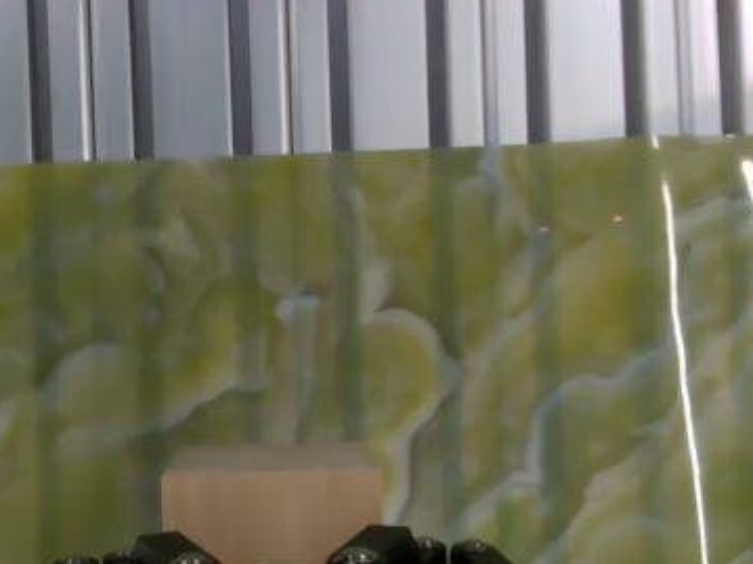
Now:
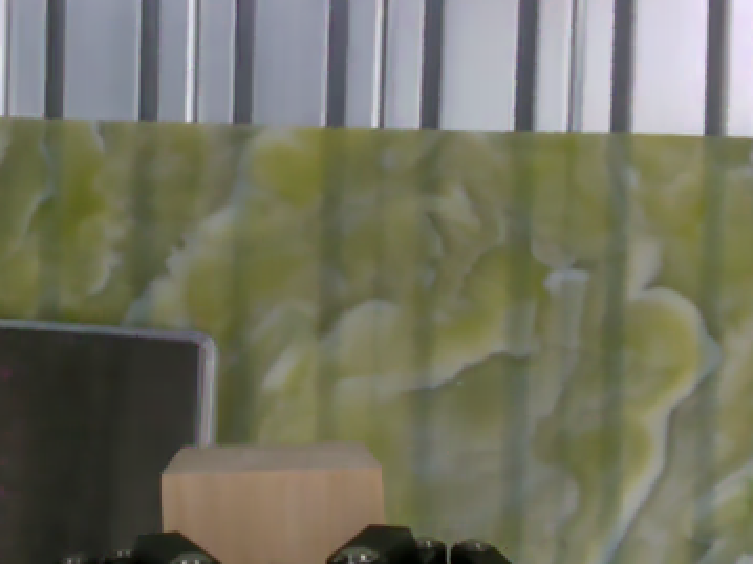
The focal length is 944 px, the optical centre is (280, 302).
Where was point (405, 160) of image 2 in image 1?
[120, 193]
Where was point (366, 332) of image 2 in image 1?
[88, 379]
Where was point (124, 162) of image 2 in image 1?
out of view
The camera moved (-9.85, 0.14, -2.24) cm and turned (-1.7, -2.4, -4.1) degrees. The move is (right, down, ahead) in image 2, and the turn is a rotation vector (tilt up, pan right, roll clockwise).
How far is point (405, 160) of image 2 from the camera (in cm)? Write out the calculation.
Match in image 1: (120, 193)
Lens distortion: small
Without the rotation = (120, 193) rotated by (1.7, 2.4, 4.1) degrees = (169, 156)
Shift in x = 169 - 405 = -236 px
Pixels from centre = 169 - 280 = -111 px
Depth = (focal length × move right - pixels from centre × move ahead) / shift = (944 × (-9.85) - (-111) × (-2.24)) / (-236) = (-9298.4 - 248.64) / (-236) = -9547.04 / (-236) = 40.5 cm
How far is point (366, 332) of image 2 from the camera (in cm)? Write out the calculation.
Match in image 1: (88, 379)
Lens distortion: small
Without the rotation = (88, 379) rotated by (1.7, 2.4, 4.1) degrees = (125, 338)
Shift in x = 125 - 366 = -241 px
Pixels from centre = 125 - 280 = -155 px
Depth = (focal length × move right - pixels from centre × move ahead) / shift = (944 × (-9.85) - (-155) × (-2.24)) / (-241) = (-9298.4 - 347.2) / (-241) = -9645.6 / (-241) = 40.0 cm
